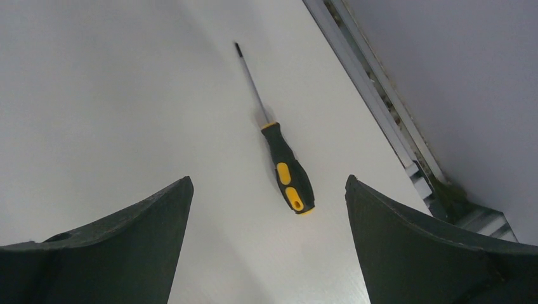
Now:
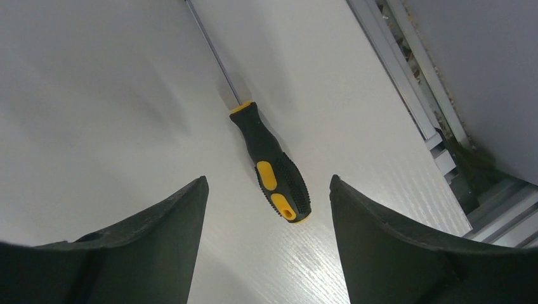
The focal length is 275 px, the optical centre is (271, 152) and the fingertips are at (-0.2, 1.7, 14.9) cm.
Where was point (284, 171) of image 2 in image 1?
[296, 171]
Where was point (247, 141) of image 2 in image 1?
[271, 148]
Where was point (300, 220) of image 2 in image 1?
[305, 212]
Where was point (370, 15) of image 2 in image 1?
[361, 79]
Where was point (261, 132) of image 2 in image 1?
[281, 143]
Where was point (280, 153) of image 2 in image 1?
[293, 160]
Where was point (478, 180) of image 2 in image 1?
[455, 209]
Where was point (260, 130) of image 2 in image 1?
[281, 141]
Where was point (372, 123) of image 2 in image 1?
[361, 147]
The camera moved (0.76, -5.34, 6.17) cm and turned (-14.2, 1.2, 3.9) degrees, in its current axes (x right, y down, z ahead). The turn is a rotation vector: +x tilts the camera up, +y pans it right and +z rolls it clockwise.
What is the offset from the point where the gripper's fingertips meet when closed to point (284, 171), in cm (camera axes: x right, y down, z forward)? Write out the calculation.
In image 1: (296, 171)
Lens distortion: small
Corrected for the turn = (296, 171) rotated by (14.2, -1.2, -3.9) degrees = (289, 101)
Shift in y = 101 − 171 = -70 px
Pixels from centre = 101 − 152 = -51 px
Depth = (focal length × move down − pixels from centre × move ahead) ÷ shift = (275 × (-5.34) − (-51) × 6.17) ÷ (-70) = (-1468.5 − (-314.67)) ÷ (-70) = -1153.83 ÷ (-70) = 16.5 cm
Right of the camera = (x − centre x) × depth ÷ focal length = (284 − 271) × 16.5 ÷ 275 = 0.8 cm
Down from the camera = (y − centre y) × depth ÷ focal length = (171 − 152) × 16.5 ÷ 275 = 1.1 cm
Offset = (right, down, depth) − fingertips = (0.8, 1.1, 16.5) − (-0.2, 1.7, 14.9) = (1.0, -0.6, 1.6) cm
If I closed now, would that point be between the fingertips? maybe
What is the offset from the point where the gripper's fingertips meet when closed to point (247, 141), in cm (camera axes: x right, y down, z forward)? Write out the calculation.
In image 1: (271, 148)
Lens distortion: small
Corrected for the turn = (271, 148) rotated by (14.2, -1.2, -3.9) degrees = (262, 78)
Shift in y = 78 − 141 = -63 px
Pixels from centre = 78 − 152 = -74 px
Depth = (focal length × move down − pixels from centre × move ahead) ÷ shift = (275 × (-5.34) − (-74) × 6.17) ÷ (-63) = (-1468.5 − (-456.58)) ÷ (-63) = -1011.92 ÷ (-63) = 16.1 cm
Right of the camera = (x − centre x) × depth ÷ focal length = (247 − 271) × 16.1 ÷ 275 = -1.4 cm
Down from the camera = (y − centre y) × depth ÷ focal length = (141 − 152) × 16.1 ÷ 275 = -0.6 cm
Offset = (right, down, depth) − fingertips = (-1.4, -0.6, 16.1) − (-0.2, 1.7, 14.9) = (-1.2, -2.3, 1.2) cm
If I closed now, would that point be between the fingertips? no
